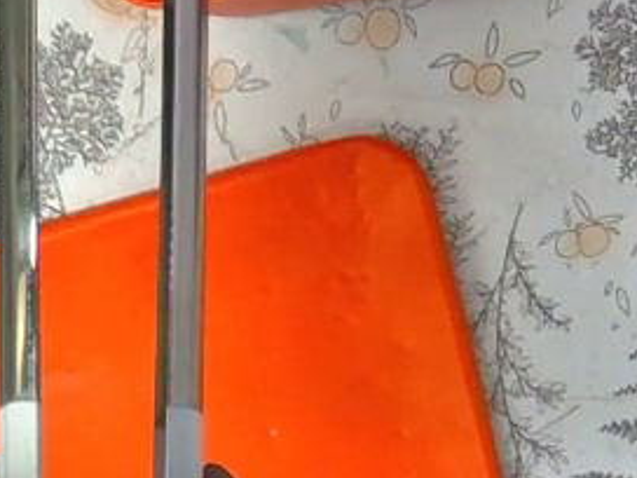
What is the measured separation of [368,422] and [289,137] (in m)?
0.097

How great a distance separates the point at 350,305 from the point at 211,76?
86mm

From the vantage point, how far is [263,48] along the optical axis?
0.335 metres

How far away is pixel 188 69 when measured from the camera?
0.419ft

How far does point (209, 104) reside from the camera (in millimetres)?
335

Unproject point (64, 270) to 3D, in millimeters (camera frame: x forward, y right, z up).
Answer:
(330, -84, -10)

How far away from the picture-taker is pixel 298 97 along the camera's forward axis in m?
0.337

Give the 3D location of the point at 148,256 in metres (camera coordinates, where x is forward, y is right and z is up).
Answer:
(0.330, -0.056, -0.006)

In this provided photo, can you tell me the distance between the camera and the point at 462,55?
13.34 inches

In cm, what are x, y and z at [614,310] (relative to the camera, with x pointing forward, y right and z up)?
(34.9, 9.2, -2.4)

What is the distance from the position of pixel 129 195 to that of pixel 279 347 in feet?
0.231

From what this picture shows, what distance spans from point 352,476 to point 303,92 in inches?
5.00

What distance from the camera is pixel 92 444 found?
336mm

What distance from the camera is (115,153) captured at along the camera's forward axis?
33.5cm

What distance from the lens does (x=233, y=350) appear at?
336 mm

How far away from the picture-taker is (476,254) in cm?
34.5
